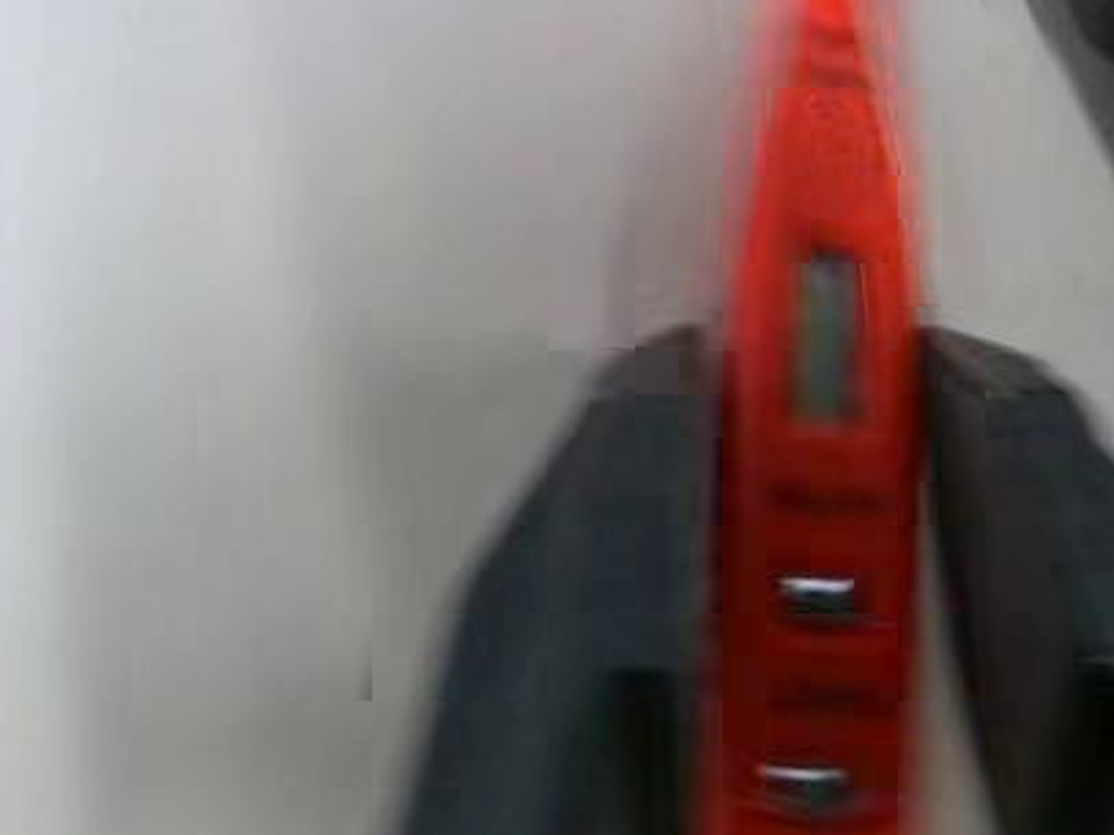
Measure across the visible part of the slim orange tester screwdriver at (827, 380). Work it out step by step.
Physical size ≈ 1.7 cm
Edge pixels: (722, 376), (919, 385)
Size in pixels = sqrt((919 - 722)^2 + (385 - 376)^2) = 197 px
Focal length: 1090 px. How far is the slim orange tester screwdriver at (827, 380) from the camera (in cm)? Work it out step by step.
Distance from the camera = focal length * physical size / size in pixels = 1090 * 1.7 / 197 = 9.4 cm
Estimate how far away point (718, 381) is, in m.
0.094
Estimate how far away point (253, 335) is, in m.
0.101
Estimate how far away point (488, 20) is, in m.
0.115
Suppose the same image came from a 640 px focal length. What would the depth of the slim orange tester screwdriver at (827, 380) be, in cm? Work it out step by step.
Distance from the camera = focal length * physical size / size in pixels = 640 * 1.7 / 197 = 5.5 cm
